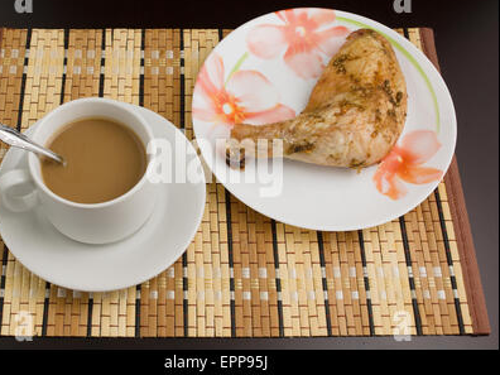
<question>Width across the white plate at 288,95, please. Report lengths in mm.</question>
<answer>Close to 215 mm.</answer>
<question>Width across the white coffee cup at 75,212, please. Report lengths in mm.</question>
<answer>Close to 98 mm.</answer>
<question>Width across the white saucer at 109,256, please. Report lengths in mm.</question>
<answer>Close to 142 mm.</answer>
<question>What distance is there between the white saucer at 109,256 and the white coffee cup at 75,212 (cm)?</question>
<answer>Just about 6 cm.</answer>
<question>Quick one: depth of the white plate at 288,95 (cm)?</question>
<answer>The depth is 68 cm.</answer>
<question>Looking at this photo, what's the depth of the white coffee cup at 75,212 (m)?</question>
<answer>Somewhere near 0.54 m.</answer>
